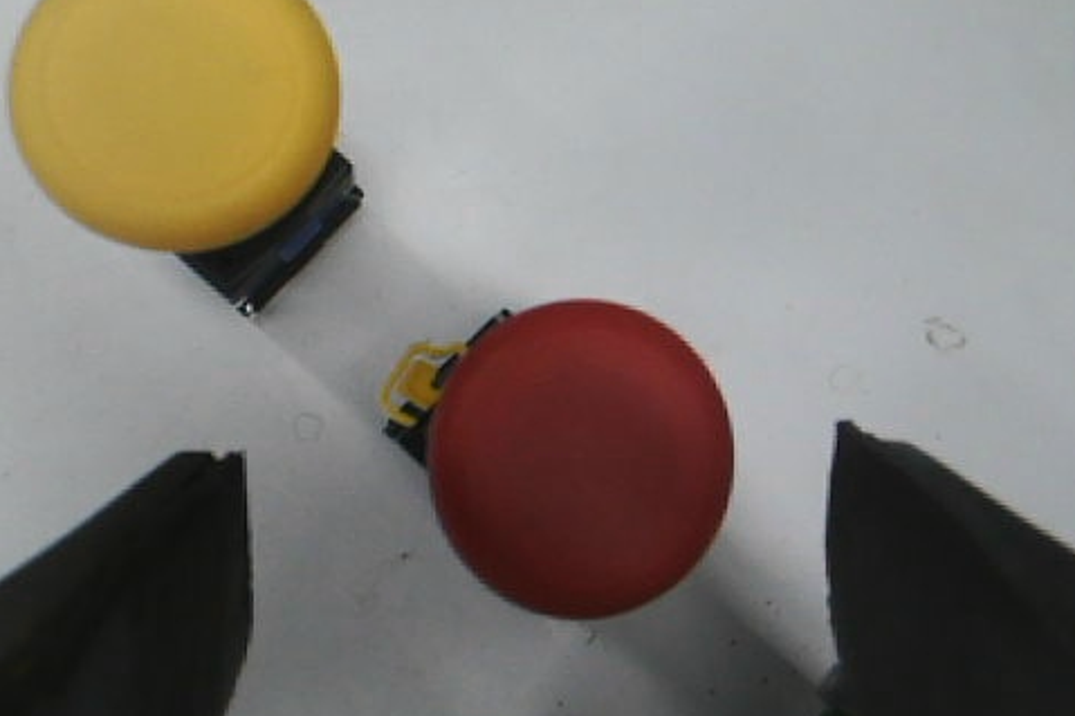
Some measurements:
**In the camera's view, which way would the red button at (582, 438) need to slide to line up with the yellow button at (171, 72): left or right?**
left

**To wedge a folded napkin into the gap between the red button at (582, 438) and the yellow button at (171, 72), which side of the red button at (582, 438) should it go against, from the camera's view: right or left?**
left

